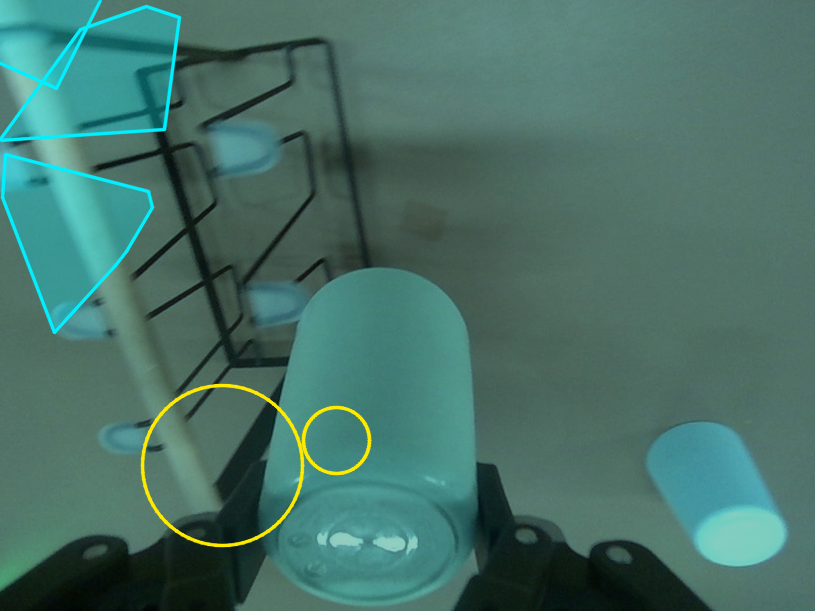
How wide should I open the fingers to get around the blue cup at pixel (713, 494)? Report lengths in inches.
Close to 2.7 inches.
